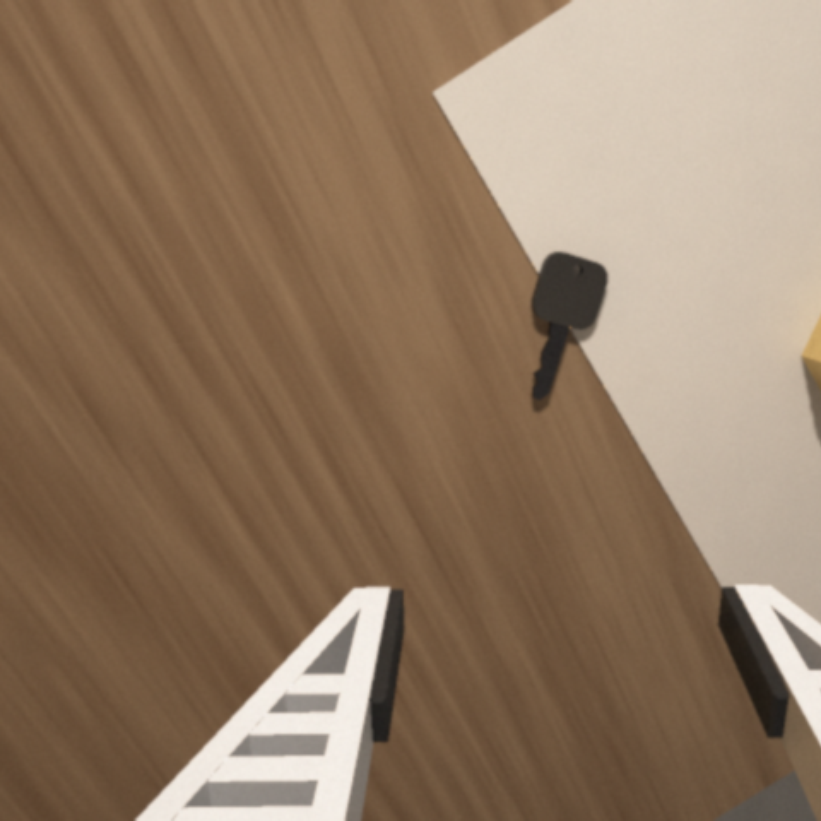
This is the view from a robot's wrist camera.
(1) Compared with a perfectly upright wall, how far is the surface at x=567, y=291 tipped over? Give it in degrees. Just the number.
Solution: 90
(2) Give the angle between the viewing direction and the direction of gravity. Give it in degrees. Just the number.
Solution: 18
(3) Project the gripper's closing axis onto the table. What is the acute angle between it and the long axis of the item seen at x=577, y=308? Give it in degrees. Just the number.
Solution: 73
